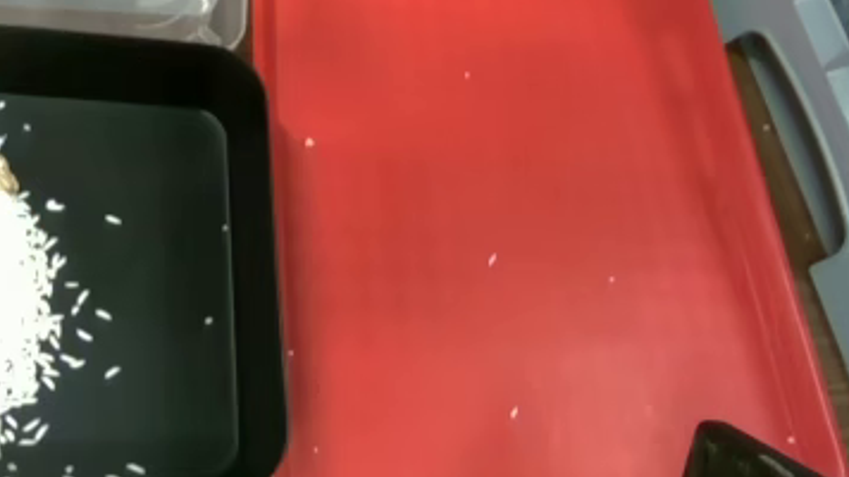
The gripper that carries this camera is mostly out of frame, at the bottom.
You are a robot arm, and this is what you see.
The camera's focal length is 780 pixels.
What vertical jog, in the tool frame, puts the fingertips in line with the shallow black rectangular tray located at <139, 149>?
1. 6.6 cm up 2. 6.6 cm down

2

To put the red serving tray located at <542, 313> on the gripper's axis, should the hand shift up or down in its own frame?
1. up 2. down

2

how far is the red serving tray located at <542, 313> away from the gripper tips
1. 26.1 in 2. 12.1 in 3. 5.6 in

2

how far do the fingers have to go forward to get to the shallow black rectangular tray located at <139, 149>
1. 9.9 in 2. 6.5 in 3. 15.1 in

1

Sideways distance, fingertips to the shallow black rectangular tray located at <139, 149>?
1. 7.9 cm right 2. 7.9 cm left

2

